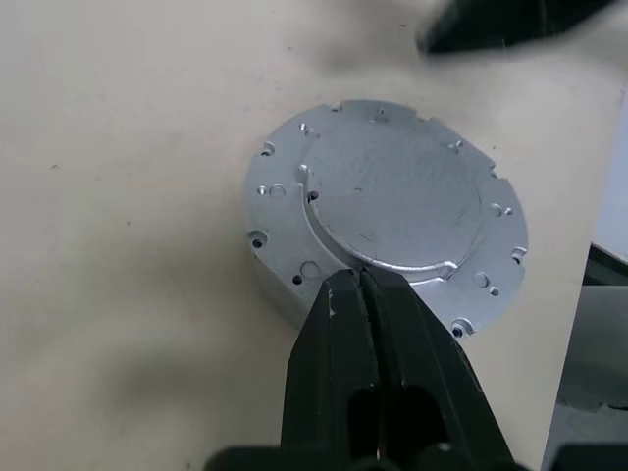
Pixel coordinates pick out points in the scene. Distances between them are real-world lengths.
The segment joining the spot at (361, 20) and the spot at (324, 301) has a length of 22.2 centimeters.
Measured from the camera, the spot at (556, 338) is 14.3 centimeters away.
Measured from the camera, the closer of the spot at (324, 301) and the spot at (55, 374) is the spot at (324, 301).
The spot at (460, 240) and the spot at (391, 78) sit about 13.7 centimeters from each other.
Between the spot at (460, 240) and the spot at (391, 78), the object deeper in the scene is the spot at (391, 78).
